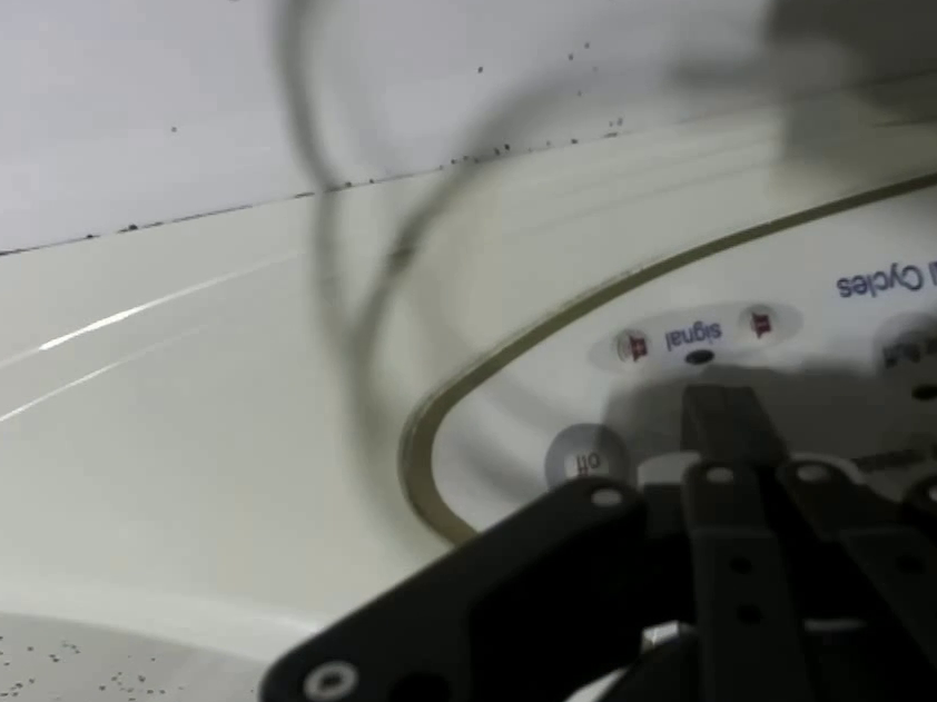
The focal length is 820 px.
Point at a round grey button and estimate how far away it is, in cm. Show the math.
Pixel: (585, 448)
Endpoints: (545, 457), (626, 450)
Span in pixels = sqrt((626 - 545)^2 + (457 - 450)^2) = 81 px
True span ≈ 1.8 cm
Depth = focal length * true span / span in pixels = 820 * 1.8 / 81 = 18.2 cm
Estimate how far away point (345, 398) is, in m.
0.186
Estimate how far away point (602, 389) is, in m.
0.181
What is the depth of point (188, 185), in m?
0.197
